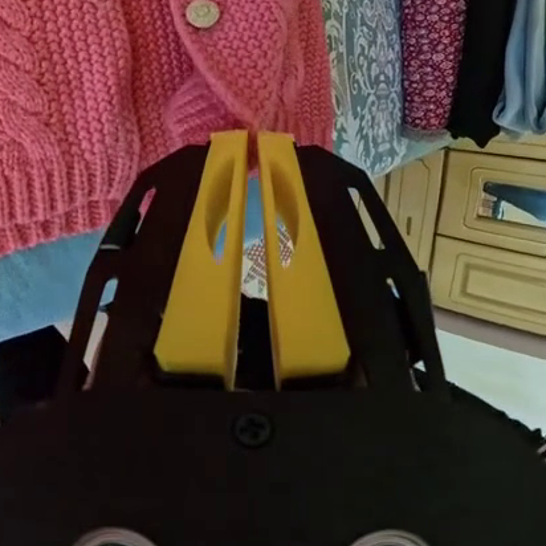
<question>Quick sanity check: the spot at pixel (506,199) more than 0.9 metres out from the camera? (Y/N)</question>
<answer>Y</answer>
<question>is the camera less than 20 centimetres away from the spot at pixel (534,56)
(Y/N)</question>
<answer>N</answer>
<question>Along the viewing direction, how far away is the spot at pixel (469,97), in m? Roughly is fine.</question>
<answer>The spot at pixel (469,97) sits about 0.53 metres away.</answer>
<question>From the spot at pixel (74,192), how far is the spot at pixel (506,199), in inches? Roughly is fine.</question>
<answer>Approximately 70 inches.</answer>
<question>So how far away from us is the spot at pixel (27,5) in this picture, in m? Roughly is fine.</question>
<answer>Maybe 0.14 metres.</answer>
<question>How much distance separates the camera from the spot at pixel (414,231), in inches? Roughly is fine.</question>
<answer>About 72 inches from the camera.</answer>
